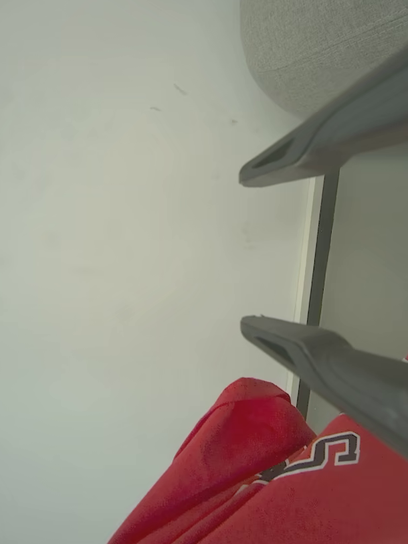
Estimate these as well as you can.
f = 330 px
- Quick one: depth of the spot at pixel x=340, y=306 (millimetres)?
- 633 millimetres
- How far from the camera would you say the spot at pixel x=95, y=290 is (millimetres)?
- 483 millimetres
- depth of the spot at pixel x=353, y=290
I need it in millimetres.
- 602 millimetres
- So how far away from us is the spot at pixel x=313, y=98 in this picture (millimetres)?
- 313 millimetres
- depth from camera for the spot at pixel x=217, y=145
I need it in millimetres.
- 486 millimetres
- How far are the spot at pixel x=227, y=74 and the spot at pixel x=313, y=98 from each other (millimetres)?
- 203 millimetres
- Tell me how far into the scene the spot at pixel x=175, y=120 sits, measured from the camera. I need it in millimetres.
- 452 millimetres
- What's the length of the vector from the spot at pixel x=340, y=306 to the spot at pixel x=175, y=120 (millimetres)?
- 463 millimetres
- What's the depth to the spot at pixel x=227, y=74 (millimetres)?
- 459 millimetres
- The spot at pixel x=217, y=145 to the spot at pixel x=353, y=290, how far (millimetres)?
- 372 millimetres
